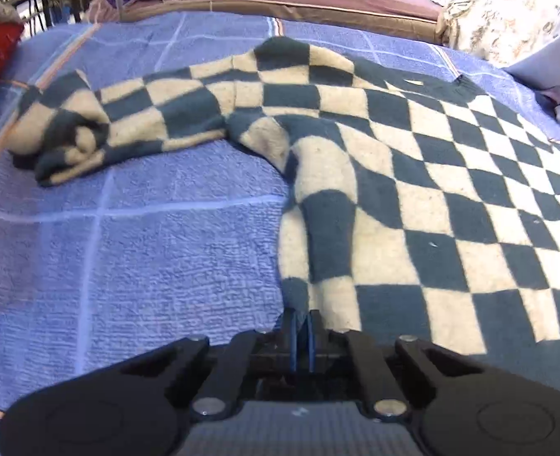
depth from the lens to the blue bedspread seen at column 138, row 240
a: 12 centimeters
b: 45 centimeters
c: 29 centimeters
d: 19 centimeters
d: 19 centimeters
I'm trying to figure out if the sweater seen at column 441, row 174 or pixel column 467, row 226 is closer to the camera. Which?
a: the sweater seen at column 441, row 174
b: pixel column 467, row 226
b: pixel column 467, row 226
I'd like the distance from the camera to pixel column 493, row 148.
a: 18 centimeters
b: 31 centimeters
b: 31 centimeters
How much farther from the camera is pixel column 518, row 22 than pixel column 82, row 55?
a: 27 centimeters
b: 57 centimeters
a: 27 centimeters
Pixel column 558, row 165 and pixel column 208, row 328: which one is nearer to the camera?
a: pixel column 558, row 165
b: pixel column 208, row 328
b: pixel column 208, row 328
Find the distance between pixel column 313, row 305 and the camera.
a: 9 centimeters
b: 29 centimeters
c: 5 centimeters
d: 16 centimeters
d: 16 centimeters
